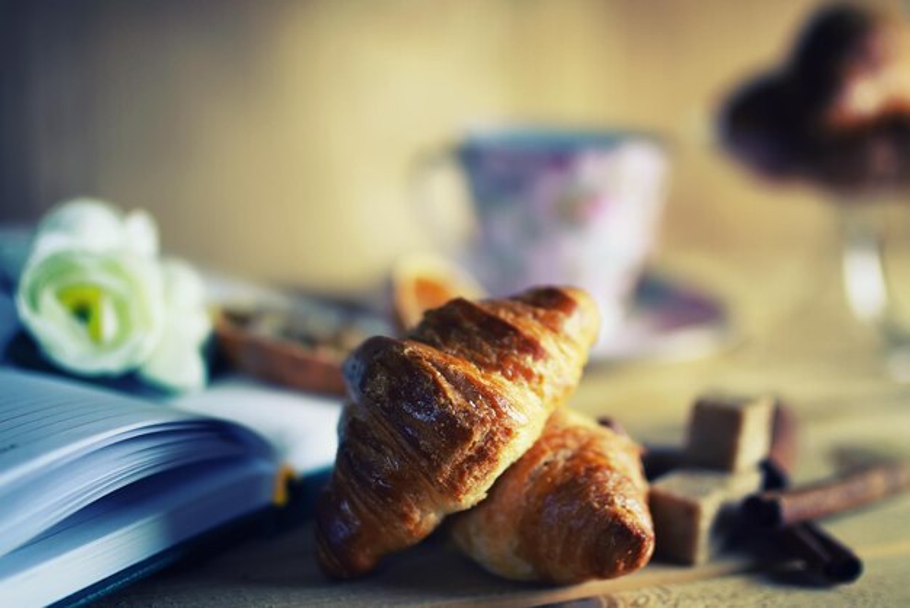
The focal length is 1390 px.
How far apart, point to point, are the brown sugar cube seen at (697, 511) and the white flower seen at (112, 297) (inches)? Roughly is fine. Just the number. 7
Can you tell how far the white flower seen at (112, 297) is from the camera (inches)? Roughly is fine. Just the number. 17
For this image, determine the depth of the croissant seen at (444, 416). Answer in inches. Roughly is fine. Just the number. 14
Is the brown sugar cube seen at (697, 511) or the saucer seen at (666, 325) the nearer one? brown sugar cube
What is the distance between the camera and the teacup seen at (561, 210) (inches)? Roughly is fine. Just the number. 24
